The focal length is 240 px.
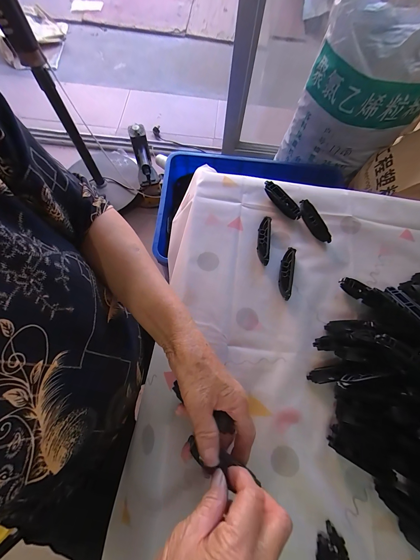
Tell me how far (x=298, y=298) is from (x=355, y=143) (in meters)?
0.659

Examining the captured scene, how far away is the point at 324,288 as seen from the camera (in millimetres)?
364

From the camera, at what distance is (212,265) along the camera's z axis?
0.368m

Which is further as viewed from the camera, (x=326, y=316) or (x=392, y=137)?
(x=392, y=137)

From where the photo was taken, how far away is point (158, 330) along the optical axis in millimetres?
275

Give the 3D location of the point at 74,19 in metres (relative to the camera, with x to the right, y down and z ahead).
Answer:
(-0.858, -1.646, 1.533)

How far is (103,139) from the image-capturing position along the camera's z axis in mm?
1161

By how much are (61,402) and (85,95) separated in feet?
5.978

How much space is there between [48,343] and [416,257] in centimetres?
50.5

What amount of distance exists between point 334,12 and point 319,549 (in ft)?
3.455

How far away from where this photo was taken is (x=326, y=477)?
0.284 meters

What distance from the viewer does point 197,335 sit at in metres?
0.261

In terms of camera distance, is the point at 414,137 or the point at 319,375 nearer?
the point at 319,375

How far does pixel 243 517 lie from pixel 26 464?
0.183 meters

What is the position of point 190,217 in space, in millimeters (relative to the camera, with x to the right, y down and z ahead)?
(-32, -103, 398)

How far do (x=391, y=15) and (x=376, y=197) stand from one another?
522 millimetres

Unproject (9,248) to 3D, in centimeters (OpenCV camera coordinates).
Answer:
(-14.9, -2.4, 18.0)

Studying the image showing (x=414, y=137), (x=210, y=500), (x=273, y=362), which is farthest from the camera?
(x=414, y=137)

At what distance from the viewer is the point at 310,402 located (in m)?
0.310

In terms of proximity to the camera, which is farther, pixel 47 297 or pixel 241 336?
pixel 241 336

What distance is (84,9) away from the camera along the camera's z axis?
1.514m

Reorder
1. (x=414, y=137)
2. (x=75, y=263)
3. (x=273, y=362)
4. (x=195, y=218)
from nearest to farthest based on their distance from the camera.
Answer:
(x=75, y=263) → (x=273, y=362) → (x=195, y=218) → (x=414, y=137)

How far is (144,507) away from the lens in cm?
27.7
